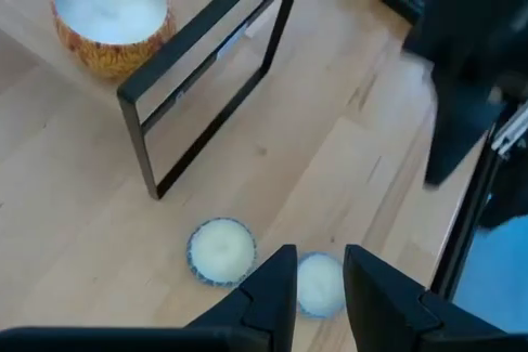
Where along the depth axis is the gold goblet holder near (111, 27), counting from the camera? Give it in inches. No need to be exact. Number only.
7
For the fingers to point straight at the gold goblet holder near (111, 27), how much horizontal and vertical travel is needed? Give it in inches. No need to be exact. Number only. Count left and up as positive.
(+4, +3)
